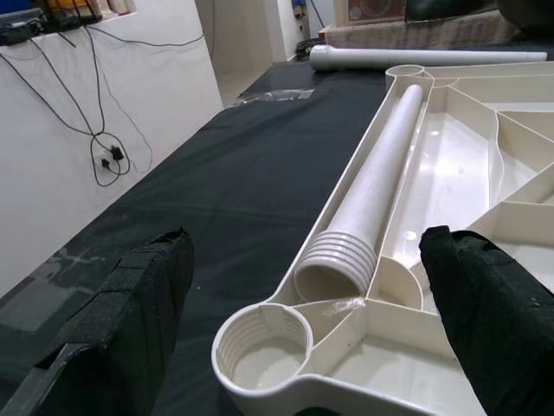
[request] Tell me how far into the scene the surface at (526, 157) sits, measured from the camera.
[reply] ~27.8 cm.
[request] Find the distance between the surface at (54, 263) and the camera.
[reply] ~32.0 cm.
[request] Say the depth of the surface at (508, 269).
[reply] ~7.3 cm.
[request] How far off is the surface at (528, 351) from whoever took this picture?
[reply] ~6.1 cm.
